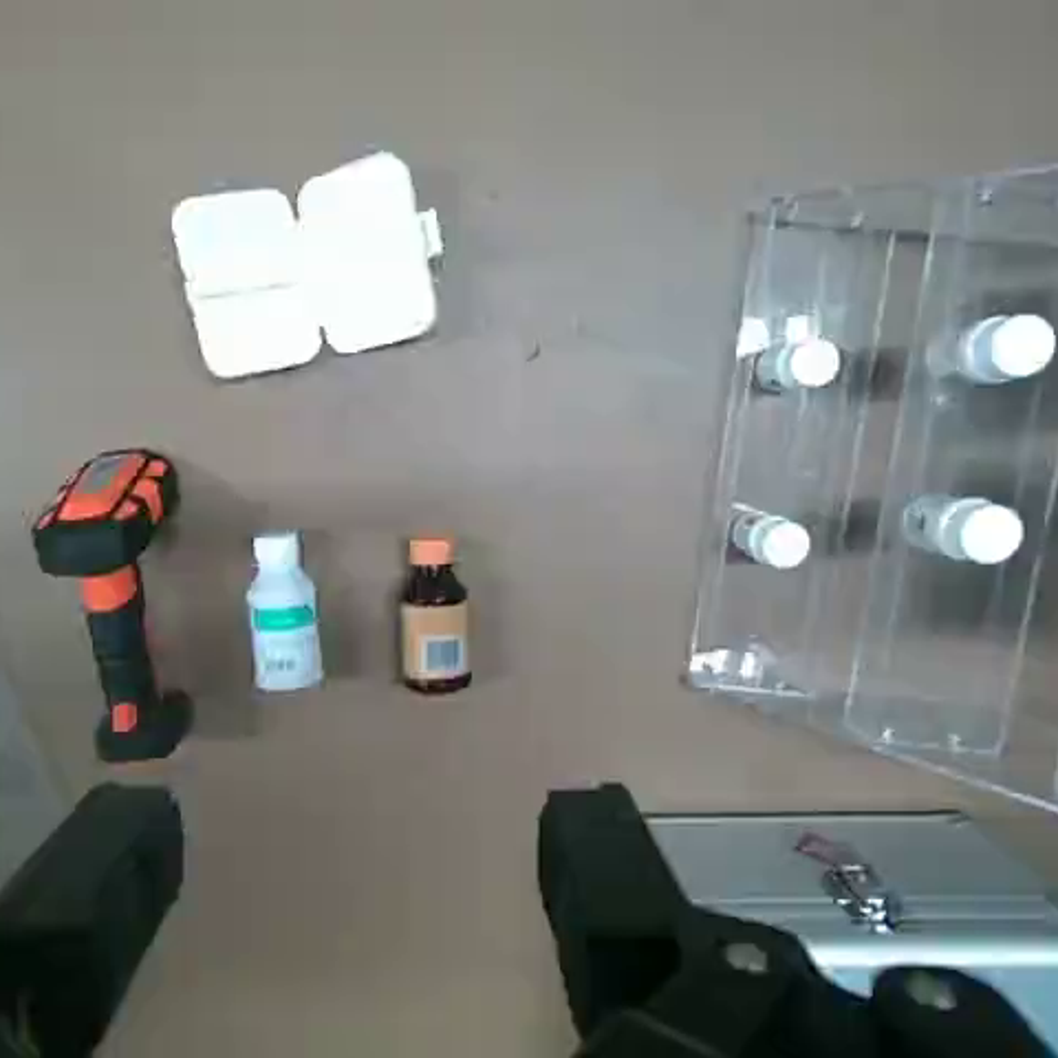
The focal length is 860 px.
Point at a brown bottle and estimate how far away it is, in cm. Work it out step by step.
Position in the image: (433, 600)
Edge pixels: (436, 538), (436, 693)
Size in pixels = 693 - 538 = 155 px
Real size ≈ 9.8 cm
Depth = focal length * real size / size in pixels = 860 * 9.8 / 155 = 54.4 cm
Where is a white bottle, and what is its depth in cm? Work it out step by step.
Position in the image: (281, 594)
Edge pixels: (275, 533), (290, 689)
Size in pixels = sqrt((290 - 275)^2 + (689 - 533)^2) = 157 px
Real size ≈ 10.0 cm
Depth = focal length * real size / size in pixels = 860 * 10.0 / 157 = 54.8 cm
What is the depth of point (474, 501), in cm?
56.5
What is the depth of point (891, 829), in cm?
56.3
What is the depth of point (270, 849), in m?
0.609
